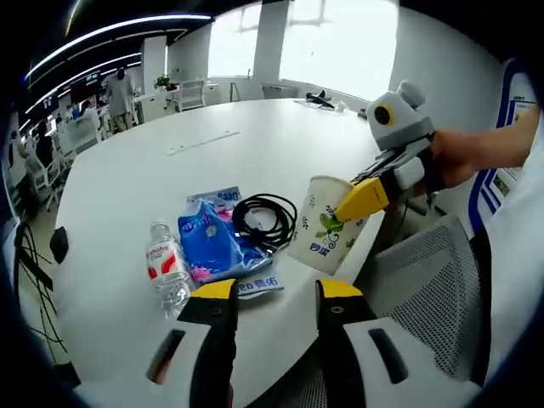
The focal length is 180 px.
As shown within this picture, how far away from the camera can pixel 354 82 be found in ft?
6.261

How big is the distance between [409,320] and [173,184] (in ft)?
1.606

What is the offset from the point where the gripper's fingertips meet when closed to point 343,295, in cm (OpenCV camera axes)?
(3.8, -0.1, -4.2)

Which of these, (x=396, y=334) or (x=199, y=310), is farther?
(x=199, y=310)

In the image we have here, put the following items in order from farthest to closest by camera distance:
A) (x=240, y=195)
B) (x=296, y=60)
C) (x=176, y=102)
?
(x=176, y=102)
(x=296, y=60)
(x=240, y=195)

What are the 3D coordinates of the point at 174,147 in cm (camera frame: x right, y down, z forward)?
(-34.4, -18.5, 50.7)

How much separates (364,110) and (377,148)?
1018 mm

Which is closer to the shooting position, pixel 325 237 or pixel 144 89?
pixel 325 237

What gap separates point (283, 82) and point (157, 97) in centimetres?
218.2

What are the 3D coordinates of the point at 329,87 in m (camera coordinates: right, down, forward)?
(0.768, -1.722, 2.186)

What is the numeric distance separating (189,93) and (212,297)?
3.406 m

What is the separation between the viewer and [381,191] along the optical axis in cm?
13.0

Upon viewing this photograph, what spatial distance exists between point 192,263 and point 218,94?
3699 mm

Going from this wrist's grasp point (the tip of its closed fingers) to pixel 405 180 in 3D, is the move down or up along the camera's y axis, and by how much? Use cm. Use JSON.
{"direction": "up", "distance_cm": 7.0}

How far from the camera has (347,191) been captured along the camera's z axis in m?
0.147

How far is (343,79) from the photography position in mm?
1984

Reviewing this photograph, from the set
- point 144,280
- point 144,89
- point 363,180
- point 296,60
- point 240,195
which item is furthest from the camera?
point 144,89

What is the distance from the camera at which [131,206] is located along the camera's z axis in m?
0.291

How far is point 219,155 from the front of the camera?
1.591 ft

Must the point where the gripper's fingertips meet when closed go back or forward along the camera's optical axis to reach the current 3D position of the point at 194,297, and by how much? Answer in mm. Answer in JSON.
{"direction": "back", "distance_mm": 46}

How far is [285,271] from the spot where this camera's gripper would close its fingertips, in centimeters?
13.0

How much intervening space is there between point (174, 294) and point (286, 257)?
0.167m

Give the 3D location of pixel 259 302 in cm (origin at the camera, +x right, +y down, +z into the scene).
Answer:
(-2.3, 12.8, 20.5)

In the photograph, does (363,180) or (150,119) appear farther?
(150,119)

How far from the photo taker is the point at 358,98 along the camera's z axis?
1.986 meters

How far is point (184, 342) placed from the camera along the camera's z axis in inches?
1.73

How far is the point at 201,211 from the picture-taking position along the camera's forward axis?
0.861 ft
